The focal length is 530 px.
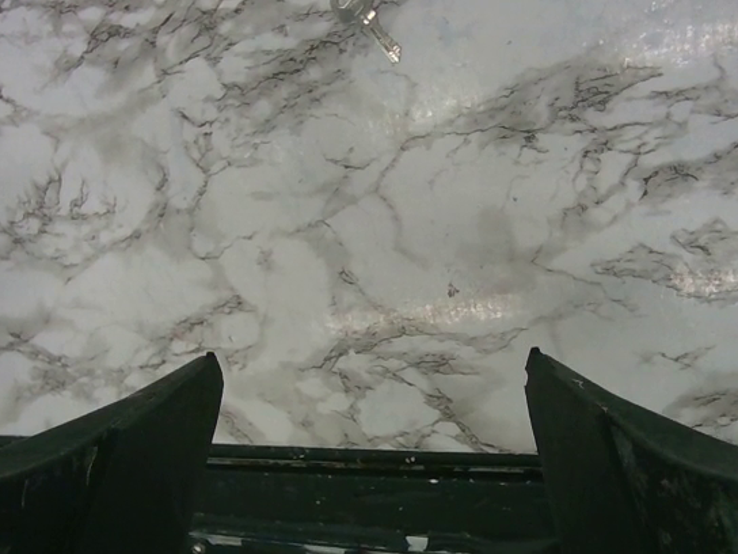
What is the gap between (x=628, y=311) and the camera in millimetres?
282

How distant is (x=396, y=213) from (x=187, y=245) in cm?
16.2

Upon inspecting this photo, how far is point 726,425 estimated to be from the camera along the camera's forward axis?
27.5 centimetres

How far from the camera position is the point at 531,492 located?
0.329 m

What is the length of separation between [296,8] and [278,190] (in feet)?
0.351

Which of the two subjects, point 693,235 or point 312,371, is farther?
point 312,371

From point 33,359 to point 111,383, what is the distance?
0.094 meters

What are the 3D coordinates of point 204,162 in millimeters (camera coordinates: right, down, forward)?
(-111, -77, 367)

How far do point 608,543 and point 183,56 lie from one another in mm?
364

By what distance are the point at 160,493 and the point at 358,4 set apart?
27.8 centimetres

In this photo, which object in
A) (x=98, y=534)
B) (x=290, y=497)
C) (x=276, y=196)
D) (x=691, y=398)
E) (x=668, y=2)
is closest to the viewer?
(x=98, y=534)

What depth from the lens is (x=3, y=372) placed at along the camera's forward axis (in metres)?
0.513

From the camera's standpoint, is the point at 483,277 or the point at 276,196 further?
the point at 276,196

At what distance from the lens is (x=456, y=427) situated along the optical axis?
0.339 metres

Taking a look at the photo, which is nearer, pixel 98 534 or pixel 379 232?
pixel 98 534

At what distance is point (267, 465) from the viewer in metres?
0.412

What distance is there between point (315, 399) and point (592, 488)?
295 millimetres

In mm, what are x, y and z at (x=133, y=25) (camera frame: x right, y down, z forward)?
(-156, -166, 364)

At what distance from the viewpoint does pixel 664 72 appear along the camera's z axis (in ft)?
0.827

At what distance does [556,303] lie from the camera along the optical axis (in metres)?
0.296

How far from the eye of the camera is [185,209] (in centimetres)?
38.3

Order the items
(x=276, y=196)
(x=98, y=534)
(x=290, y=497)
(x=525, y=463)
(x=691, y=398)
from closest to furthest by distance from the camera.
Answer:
(x=98, y=534)
(x=691, y=398)
(x=525, y=463)
(x=276, y=196)
(x=290, y=497)

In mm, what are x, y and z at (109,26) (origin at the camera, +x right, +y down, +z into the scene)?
(-175, -169, 372)
